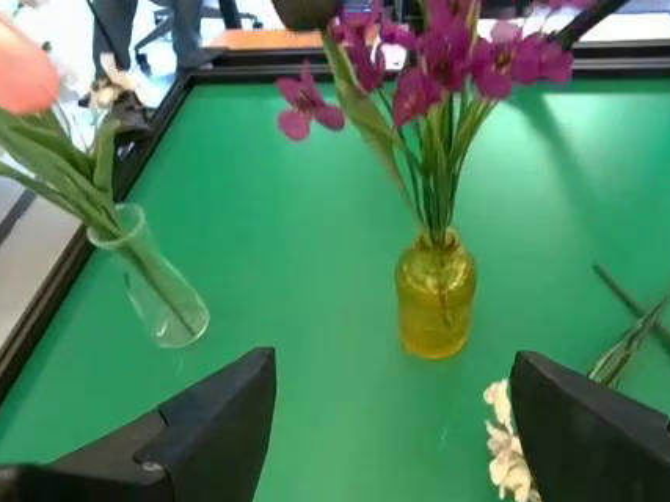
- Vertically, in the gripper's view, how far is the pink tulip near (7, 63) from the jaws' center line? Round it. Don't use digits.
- Seven centimetres up.
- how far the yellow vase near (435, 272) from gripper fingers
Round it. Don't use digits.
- Twenty-seven centimetres.
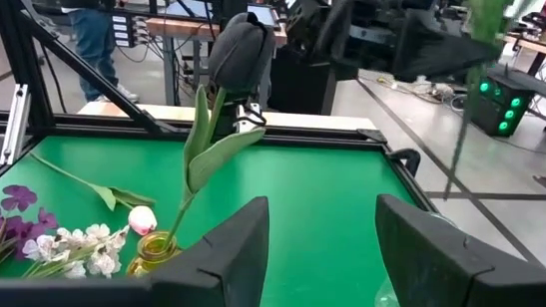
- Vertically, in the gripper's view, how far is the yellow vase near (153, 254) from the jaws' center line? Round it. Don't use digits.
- Thirteen centimetres down.
